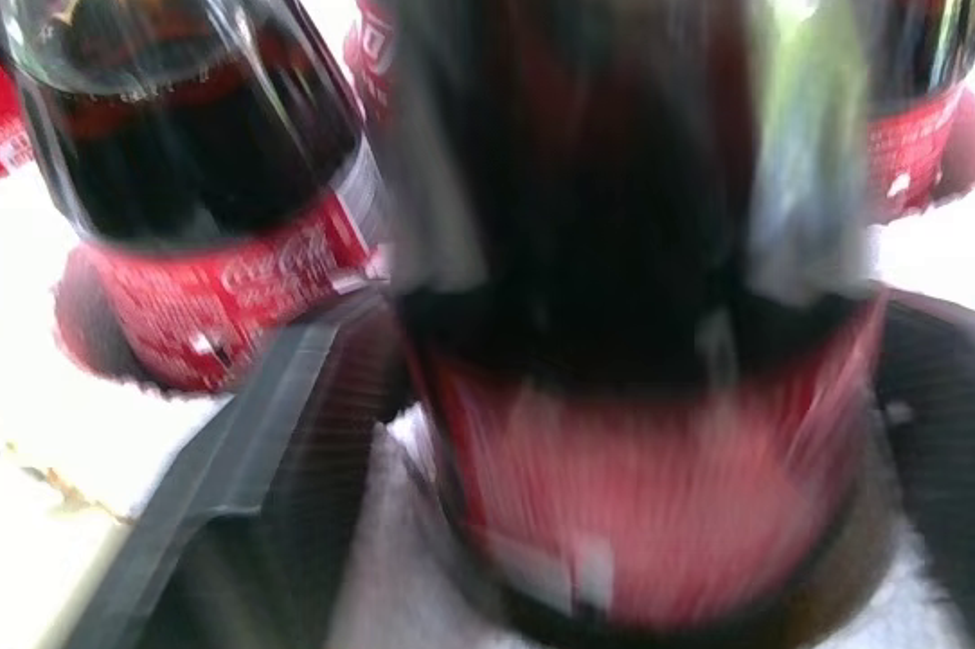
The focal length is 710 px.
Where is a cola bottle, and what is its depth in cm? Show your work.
Location: (204, 153)
Edges: (33, 143), (297, 3)
Span in pixels = √((297 − 33)² + (143 − 3)²) = 299 px
Actual span ≈ 4.1 cm
Depth = focal length × actual span ÷ span in pixels = 710 × 4.1 ÷ 299 = 9.7 cm
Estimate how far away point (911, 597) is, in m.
0.074
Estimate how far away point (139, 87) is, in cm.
8.9
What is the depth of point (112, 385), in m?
0.107
